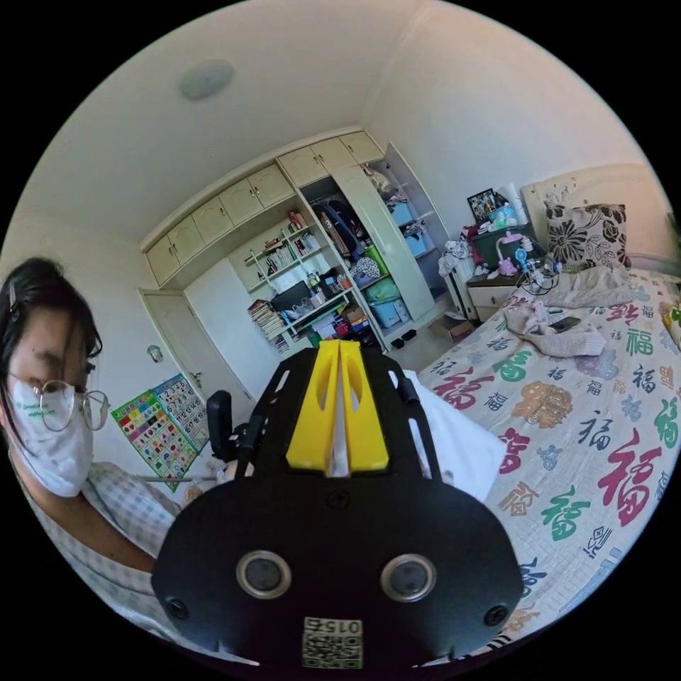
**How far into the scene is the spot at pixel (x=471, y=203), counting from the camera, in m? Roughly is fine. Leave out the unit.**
1.4

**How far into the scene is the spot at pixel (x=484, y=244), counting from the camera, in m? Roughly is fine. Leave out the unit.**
1.3

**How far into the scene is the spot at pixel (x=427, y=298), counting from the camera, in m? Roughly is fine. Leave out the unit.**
2.4

